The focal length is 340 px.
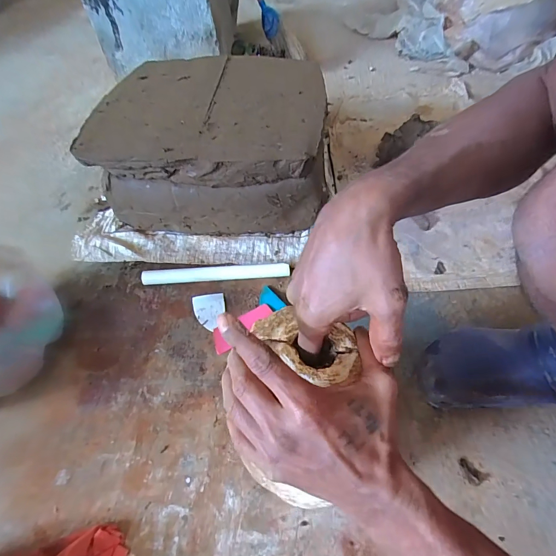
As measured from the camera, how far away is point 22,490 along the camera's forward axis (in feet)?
1.425

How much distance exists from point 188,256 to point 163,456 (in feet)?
1.164

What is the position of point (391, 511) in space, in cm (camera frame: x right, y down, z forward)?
(7.7, 15.7, 23.0)

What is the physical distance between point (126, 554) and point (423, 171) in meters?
0.508

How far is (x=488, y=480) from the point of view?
1.377 feet

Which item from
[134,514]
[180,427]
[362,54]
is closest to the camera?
[134,514]

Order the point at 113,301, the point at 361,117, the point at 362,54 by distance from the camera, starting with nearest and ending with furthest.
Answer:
1. the point at 113,301
2. the point at 361,117
3. the point at 362,54

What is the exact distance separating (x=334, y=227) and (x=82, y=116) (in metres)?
1.131

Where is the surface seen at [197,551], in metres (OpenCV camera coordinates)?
(-0.094, 0.317, 0.392)

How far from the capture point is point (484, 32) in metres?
0.998

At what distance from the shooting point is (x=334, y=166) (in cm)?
82.0

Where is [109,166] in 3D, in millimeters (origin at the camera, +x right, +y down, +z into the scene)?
(-289, -192, 582)

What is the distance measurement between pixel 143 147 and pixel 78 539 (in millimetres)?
546

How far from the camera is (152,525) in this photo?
1.340ft

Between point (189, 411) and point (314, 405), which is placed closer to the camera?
point (314, 405)

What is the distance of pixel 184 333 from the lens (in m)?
0.568

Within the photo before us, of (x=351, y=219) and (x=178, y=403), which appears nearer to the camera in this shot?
(x=351, y=219)

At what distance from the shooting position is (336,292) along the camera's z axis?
0.814ft

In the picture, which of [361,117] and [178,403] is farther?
[361,117]

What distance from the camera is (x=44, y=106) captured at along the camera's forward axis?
44.30 inches

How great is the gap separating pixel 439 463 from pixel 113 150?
67.2cm

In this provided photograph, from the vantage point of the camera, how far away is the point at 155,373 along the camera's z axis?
1.730 feet

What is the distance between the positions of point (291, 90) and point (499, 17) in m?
0.774
